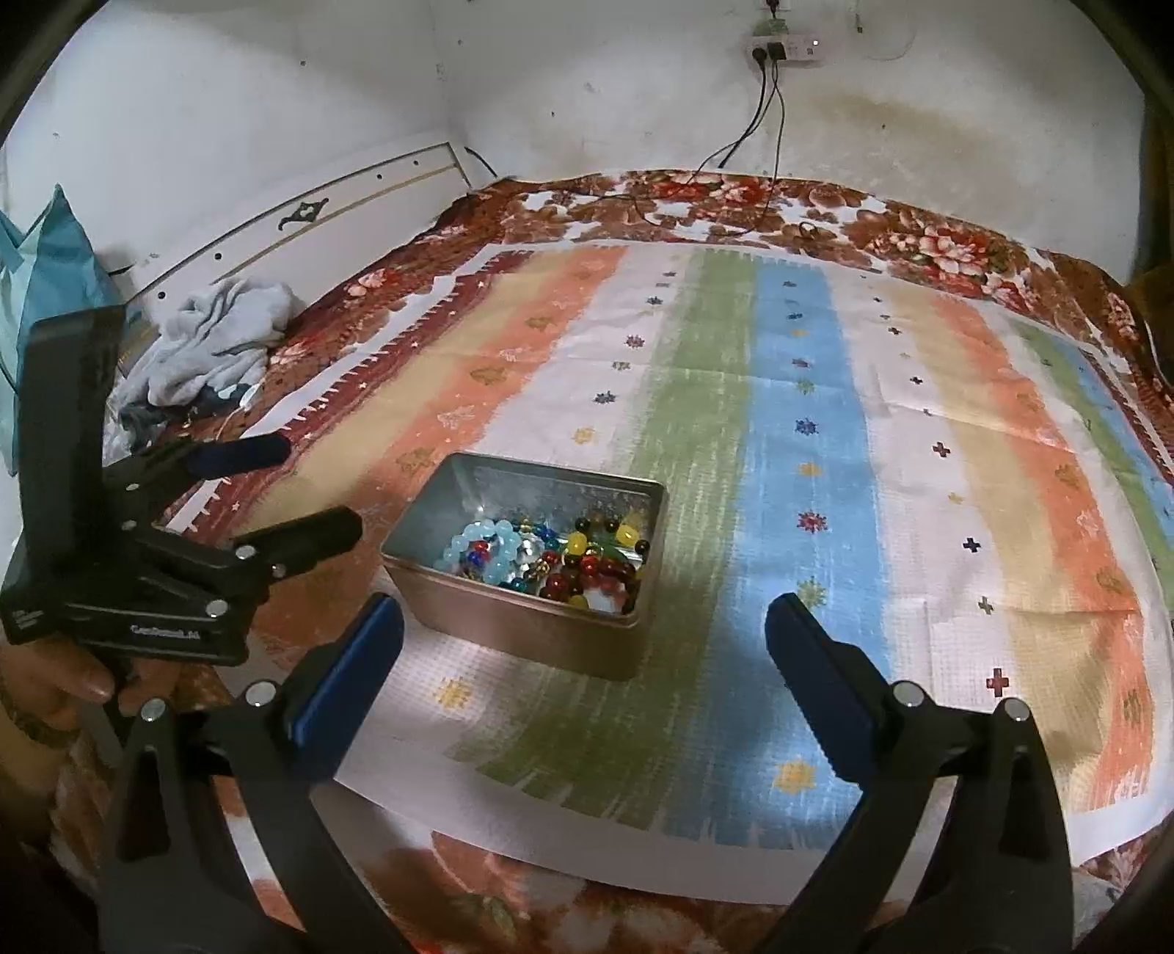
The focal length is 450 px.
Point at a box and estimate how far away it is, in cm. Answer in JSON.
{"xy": [470, 488], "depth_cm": 30.3}
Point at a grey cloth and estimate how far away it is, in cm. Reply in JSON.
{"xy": [221, 332], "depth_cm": 50.6}
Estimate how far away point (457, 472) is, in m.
0.292
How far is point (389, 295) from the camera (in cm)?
71.4
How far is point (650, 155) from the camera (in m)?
0.982
